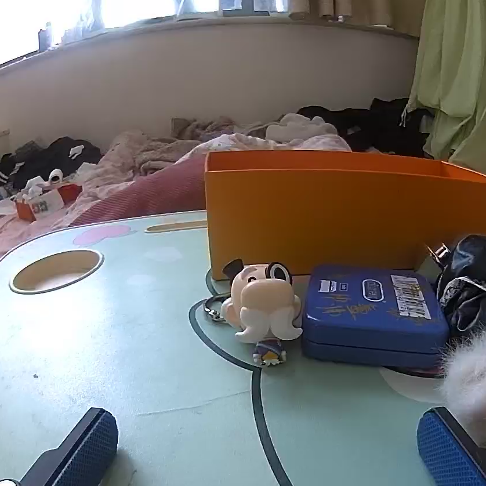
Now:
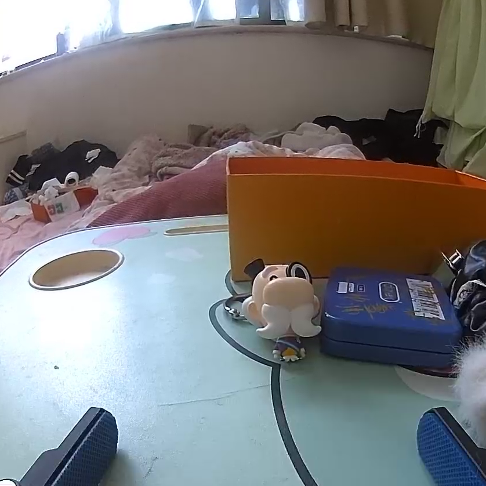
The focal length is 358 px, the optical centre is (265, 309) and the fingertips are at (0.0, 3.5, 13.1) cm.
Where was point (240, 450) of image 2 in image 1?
[221, 461]
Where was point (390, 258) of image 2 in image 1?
[373, 254]
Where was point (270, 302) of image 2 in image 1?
[248, 305]
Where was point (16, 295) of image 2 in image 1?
out of view
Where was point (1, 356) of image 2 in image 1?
out of view
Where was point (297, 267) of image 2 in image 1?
[276, 267]
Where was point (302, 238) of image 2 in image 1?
[283, 235]
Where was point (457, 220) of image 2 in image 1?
[443, 213]
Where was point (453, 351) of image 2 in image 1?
[439, 353]
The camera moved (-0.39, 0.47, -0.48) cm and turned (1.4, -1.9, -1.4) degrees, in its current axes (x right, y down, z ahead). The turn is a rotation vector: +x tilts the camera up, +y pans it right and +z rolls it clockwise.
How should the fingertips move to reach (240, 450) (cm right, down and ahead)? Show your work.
In image 1: (221, 461)
Lens distortion: too large to triangulate
Depth ≈ 11.2 cm
Right of the camera ≈ -0.8 cm
Down from the camera ≈ 4.7 cm
From the fingertips = (right, down, depth) − fingertips = (-0.8, 4.7, 11.2) − (0.0, 3.5, 13.1) = (-0.8, 1.2, -1.9) cm
Would closing now pinch that exact spot? yes
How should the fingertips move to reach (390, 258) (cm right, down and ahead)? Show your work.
In image 1: (373, 254)
Lens distortion: small
With the camera's turn undone = (373, 254) rotated by (-1.4, 1.9, 1.4) degrees = (387, 265)
Disparity in y = 265 − 258 = 7 px, too small to triangulate
Depth ≈ 21.7 cm
Right of the camera ≈ 8.0 cm
Down from the camera ≈ -3.3 cm
From the fingertips = (right, down, depth) − fingertips = (8.0, -3.3, 21.7) − (0.0, 3.5, 13.1) = (8.0, -6.8, 8.6) cm
Would closing now pinch that exact spot? no
